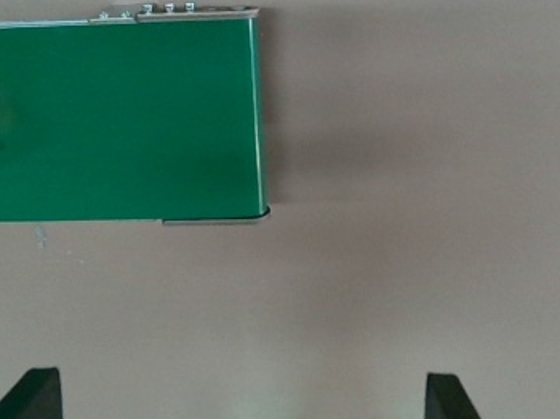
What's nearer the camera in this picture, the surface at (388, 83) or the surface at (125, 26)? surface at (125, 26)
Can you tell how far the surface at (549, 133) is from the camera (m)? 0.505
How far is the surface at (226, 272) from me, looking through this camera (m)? 0.581
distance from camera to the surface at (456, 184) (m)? 0.530
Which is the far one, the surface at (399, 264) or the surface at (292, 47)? surface at (399, 264)
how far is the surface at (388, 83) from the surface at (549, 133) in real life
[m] 0.143
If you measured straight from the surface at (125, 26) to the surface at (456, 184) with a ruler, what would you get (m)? 0.300
